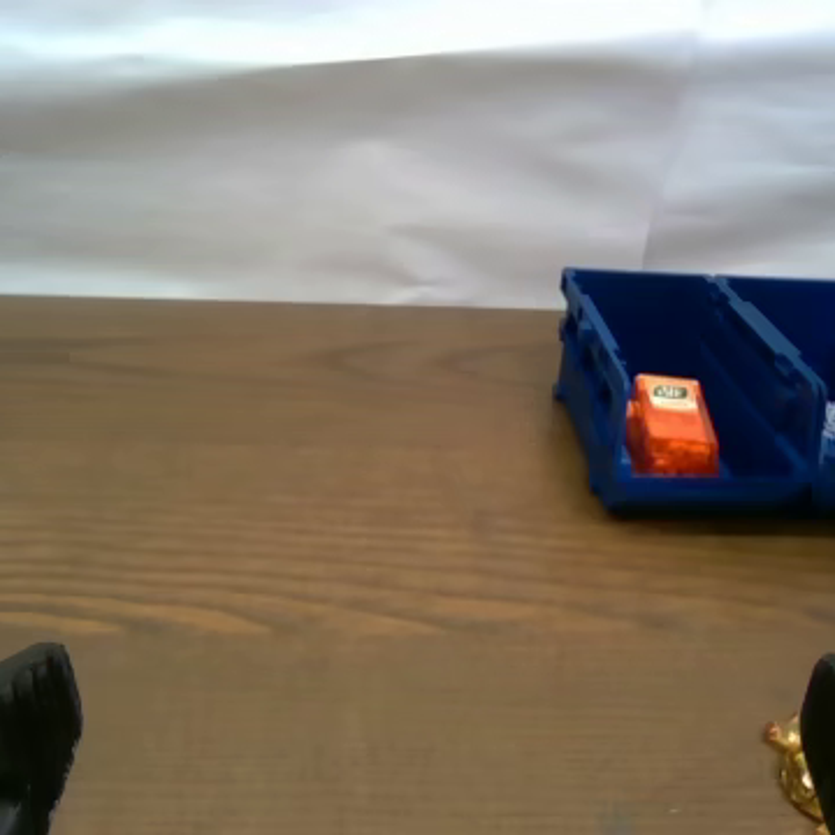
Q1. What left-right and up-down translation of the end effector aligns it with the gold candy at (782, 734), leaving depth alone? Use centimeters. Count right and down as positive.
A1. [+12.8, +16.1]

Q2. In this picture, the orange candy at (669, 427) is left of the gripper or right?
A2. right

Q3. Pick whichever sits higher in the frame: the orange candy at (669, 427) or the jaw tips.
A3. the orange candy at (669, 427)

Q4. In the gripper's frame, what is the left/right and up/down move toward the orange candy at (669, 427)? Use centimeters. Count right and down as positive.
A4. [+10.9, +10.5]

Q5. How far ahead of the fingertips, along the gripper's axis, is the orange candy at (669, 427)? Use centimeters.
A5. 28.6

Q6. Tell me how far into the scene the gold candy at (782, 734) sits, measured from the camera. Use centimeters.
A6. 28.6

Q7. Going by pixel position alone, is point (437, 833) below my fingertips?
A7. yes

